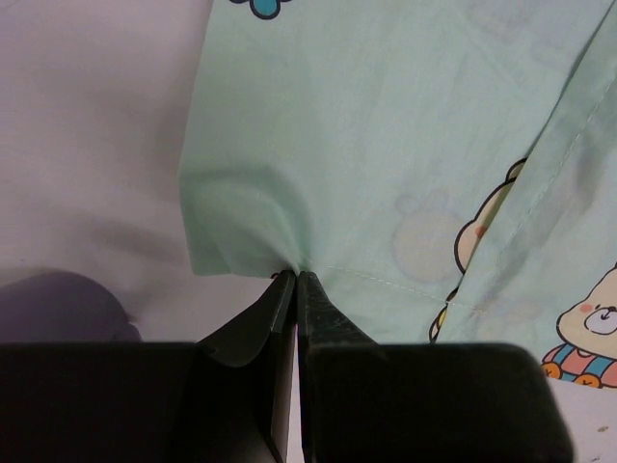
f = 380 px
- need distance pixel x=176, y=388 to the mint-green placemat @ x=367, y=145
- Around 5.3 in.
- Pixel x=596, y=26 closer than 3.1 in to the lens? Reply YES or NO.
- NO
- Depth reading at pixel x=176, y=388?
- It's about 1.2 in away.
- Please give distance of pixel x=468, y=143 from pixel x=561, y=177.
- 1.6 in
- If you stretched a string from pixel x=602, y=79 straight to pixel x=569, y=120, how long would it be?
- Estimated: 0.6 in.
- Range to the mint-green placemat @ x=367, y=145?
- Close to 6.0 in.
- how far apart pixel x=335, y=69 and pixel x=596, y=26
- Straight line: 3.6 in.
